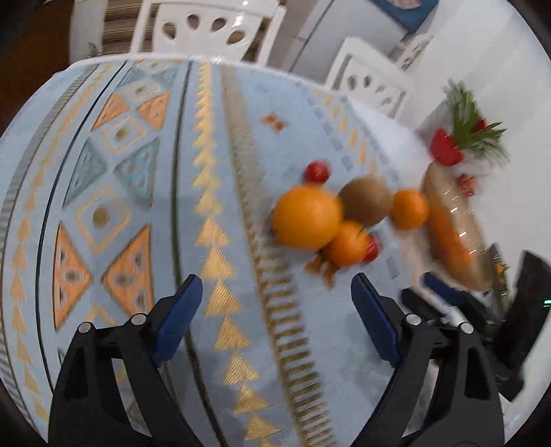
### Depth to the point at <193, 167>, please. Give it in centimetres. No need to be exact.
19 cm

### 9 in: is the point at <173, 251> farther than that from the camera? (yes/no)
no

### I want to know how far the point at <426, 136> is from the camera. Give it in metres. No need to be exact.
0.68 m

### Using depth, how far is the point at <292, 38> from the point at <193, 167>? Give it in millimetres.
1037 mm

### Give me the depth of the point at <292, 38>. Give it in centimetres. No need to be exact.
76 cm

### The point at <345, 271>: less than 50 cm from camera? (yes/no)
yes

